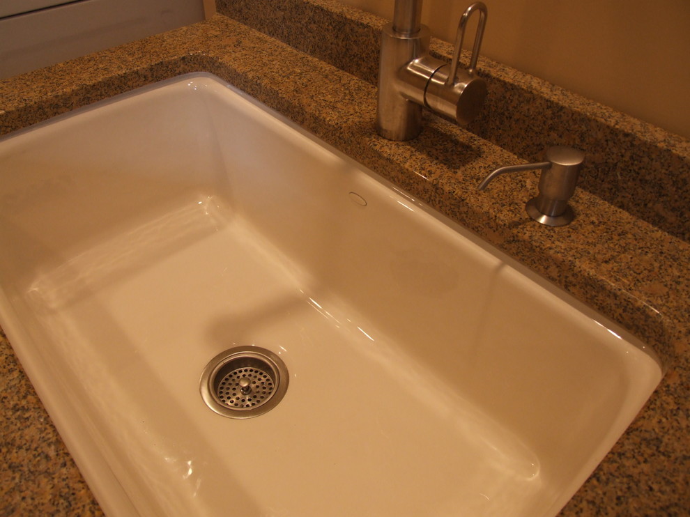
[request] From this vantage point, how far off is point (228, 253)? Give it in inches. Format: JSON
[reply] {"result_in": 41.7}
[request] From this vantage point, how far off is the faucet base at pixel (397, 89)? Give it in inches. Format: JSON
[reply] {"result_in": 31.4}
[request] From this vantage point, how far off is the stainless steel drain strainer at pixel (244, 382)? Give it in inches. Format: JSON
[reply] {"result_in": 36.3}
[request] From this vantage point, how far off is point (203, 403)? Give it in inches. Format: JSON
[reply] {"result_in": 35.2}
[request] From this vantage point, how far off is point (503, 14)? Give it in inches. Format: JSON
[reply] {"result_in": 31.5}
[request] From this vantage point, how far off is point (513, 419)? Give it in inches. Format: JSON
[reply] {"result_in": 32.4}
